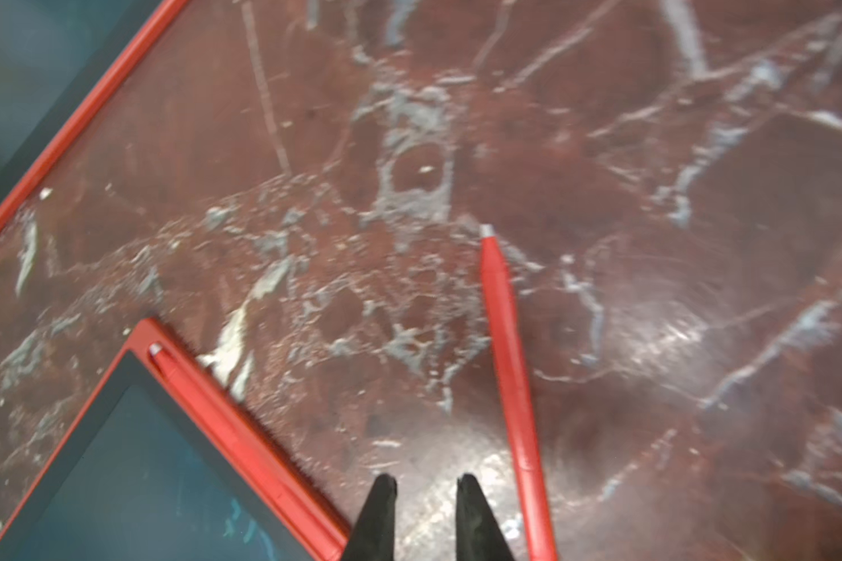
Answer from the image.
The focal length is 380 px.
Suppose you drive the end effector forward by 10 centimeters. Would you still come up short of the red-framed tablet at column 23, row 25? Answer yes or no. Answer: yes
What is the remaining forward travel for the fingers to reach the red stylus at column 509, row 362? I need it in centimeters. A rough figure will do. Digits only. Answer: 4
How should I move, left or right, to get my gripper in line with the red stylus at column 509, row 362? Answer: right
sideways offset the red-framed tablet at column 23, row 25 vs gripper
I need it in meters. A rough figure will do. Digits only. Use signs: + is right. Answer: -0.17
